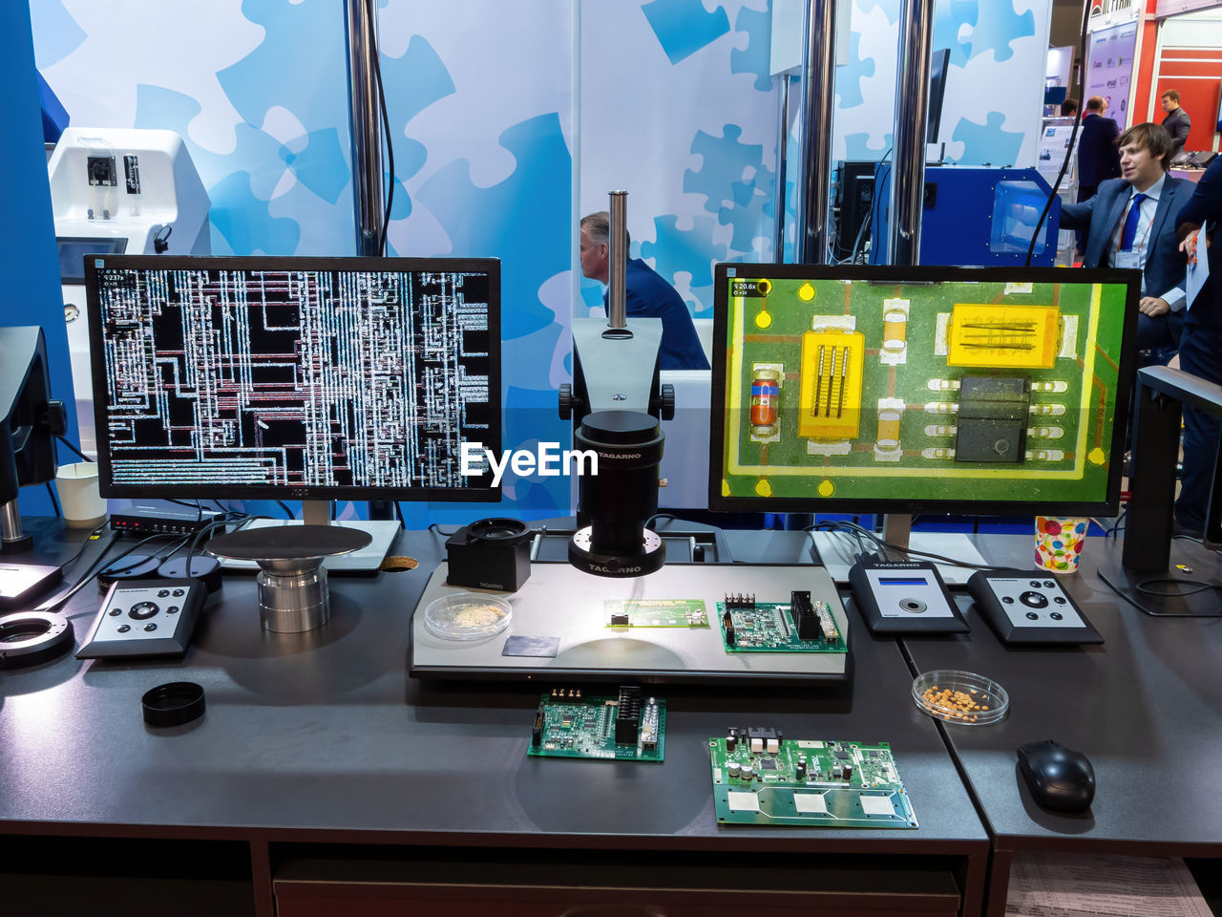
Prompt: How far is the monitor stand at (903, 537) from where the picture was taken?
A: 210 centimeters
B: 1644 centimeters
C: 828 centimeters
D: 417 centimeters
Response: A

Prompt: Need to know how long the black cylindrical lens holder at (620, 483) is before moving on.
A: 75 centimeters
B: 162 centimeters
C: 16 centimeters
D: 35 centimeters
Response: C

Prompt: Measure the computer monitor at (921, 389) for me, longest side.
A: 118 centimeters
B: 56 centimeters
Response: B

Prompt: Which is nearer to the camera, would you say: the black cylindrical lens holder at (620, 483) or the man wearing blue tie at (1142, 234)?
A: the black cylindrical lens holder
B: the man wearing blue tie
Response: A

